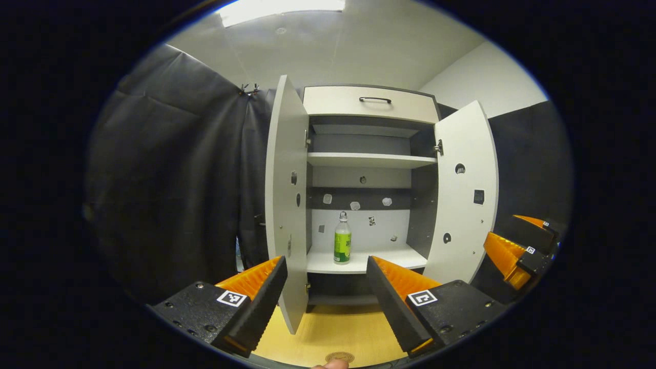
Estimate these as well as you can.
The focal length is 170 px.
### How do the surface at 363,244 and the surface at 346,247 compare, which is closer to the camera?
surface at 346,247

### Give me the depth of the surface at 304,176. [mm]
468

### Checking: how far is the surface at 295,111 from my camera right now (mm)?
358

### For this image, determine the depth of the surface at 436,255. [mm]
423

### checking depth order, the surface at 196,154 or the surface at 263,187 nearer the camera?
surface at 196,154

### need distance the surface at 196,154 to the surface at 346,247
[mm]
733

